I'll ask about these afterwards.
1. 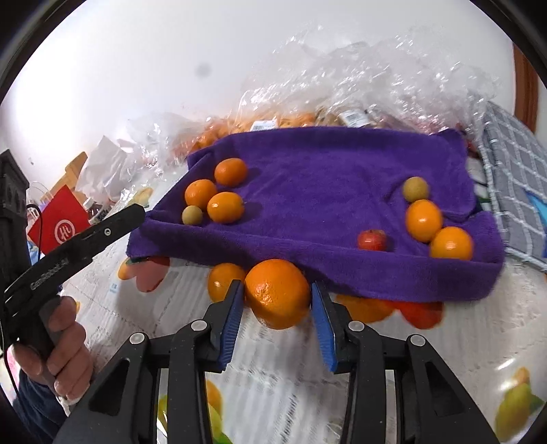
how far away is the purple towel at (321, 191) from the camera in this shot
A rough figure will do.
8 inches

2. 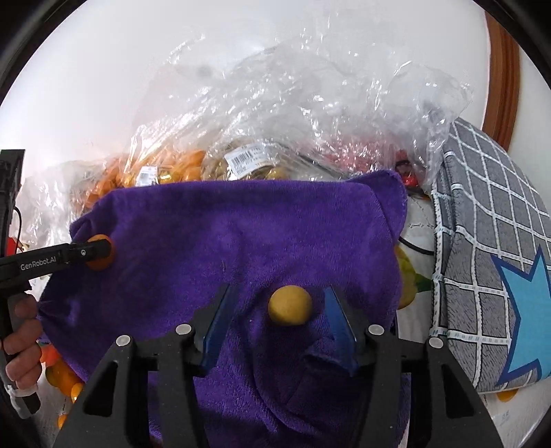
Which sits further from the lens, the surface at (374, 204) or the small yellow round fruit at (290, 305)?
the surface at (374, 204)

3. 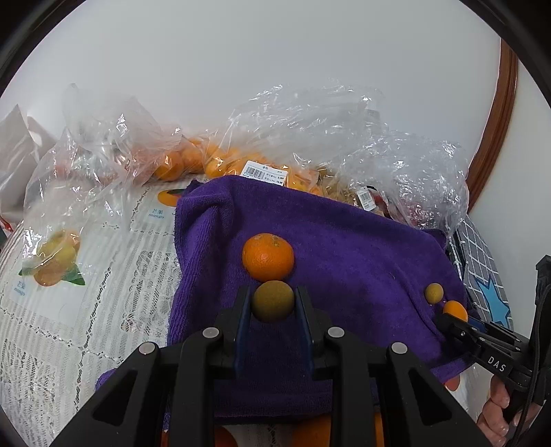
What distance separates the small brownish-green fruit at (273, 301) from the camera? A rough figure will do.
4 inches

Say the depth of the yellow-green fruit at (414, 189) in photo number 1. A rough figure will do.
6 inches

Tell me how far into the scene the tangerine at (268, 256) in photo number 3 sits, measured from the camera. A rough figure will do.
6 inches

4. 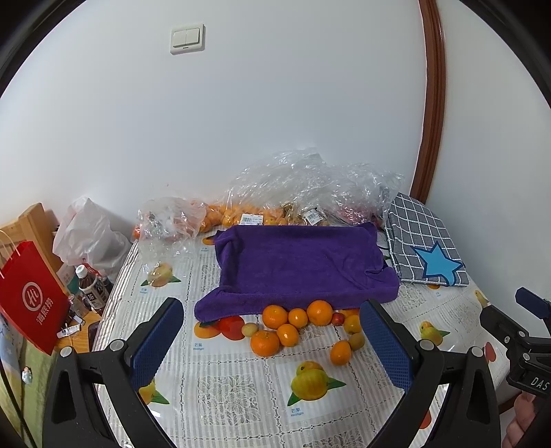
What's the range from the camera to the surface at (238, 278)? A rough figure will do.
16 inches

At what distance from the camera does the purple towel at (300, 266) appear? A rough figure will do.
17 inches

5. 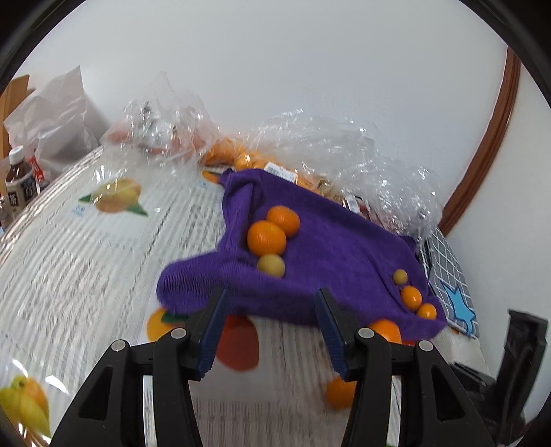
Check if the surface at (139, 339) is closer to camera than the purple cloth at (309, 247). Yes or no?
yes

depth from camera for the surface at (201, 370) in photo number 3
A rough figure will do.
2 inches

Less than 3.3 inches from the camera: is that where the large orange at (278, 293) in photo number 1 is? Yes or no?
no

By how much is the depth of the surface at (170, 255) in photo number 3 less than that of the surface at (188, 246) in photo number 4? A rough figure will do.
12 inches

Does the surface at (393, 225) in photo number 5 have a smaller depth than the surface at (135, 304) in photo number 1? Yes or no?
no

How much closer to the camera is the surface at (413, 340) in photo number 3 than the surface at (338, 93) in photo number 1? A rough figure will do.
5 inches

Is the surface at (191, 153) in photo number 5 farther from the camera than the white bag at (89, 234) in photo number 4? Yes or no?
no

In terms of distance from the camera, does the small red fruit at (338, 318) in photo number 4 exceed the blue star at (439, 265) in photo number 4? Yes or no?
no

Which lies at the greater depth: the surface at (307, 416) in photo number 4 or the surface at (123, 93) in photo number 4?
the surface at (123, 93) in photo number 4

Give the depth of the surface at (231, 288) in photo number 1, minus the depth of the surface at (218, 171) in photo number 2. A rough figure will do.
-5 inches

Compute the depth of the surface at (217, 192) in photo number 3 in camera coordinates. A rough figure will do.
7 inches

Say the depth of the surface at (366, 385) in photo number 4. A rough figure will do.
9 inches

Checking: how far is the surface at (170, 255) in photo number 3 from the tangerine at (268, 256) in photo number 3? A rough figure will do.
3 inches

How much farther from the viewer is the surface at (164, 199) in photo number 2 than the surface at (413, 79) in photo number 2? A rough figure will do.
4 inches

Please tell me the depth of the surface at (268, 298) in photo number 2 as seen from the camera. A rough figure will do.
6 inches

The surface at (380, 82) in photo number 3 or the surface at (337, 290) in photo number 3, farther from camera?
the surface at (380, 82) in photo number 3

